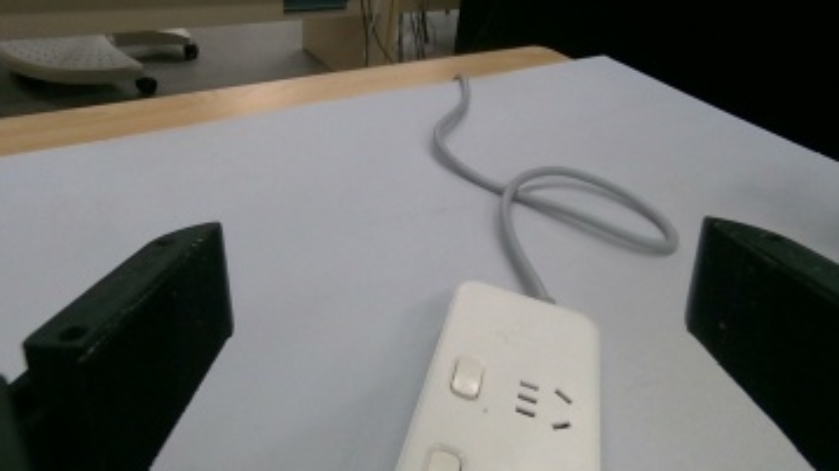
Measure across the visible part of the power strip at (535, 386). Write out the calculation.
Actual span ≈ 7.4 cm
Edge pixels: (425, 386), (598, 386)
Span in pixels = 598 − 425 = 173 px
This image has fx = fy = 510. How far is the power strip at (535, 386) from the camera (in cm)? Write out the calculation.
Distance = focal length × actual span ÷ span in pixels = 510 × 7.4 ÷ 173 = 21.8 cm
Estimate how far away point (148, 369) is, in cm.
7.1
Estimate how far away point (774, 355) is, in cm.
7.8
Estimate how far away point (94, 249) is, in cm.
27.5
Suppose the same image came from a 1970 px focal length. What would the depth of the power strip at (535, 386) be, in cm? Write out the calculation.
Distance = focal length × actual span ÷ span in pixels = 1970 × 7.4 ÷ 173 = 84.3 cm
